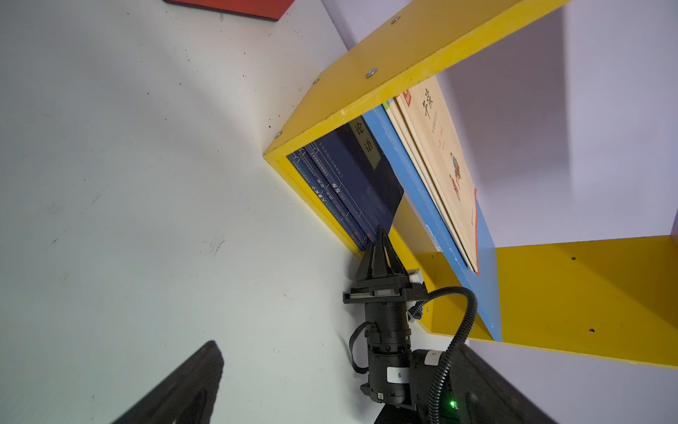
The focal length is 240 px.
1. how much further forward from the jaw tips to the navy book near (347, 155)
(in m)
I'd say 0.275 metres.
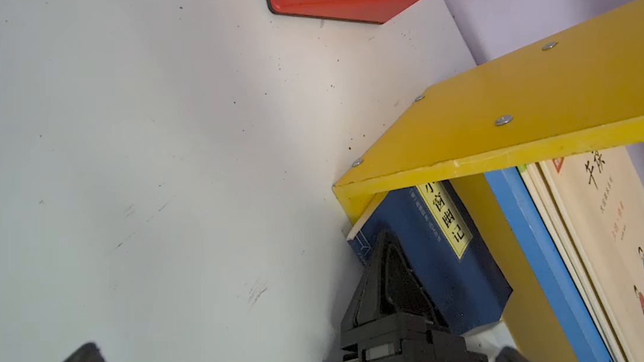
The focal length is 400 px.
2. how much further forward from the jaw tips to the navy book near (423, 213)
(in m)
I'd say 0.233 metres.
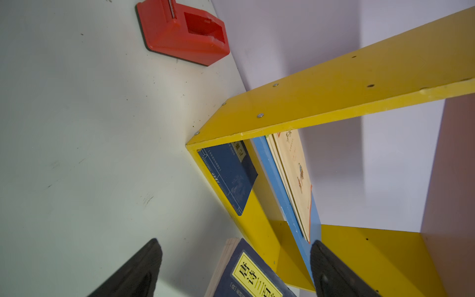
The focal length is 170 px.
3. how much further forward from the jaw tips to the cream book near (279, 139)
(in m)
I'd say 0.178 metres.
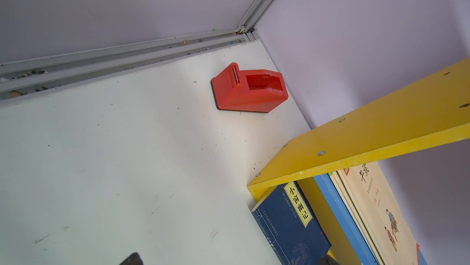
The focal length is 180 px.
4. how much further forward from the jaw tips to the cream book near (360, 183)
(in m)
I'd say 0.167 metres.
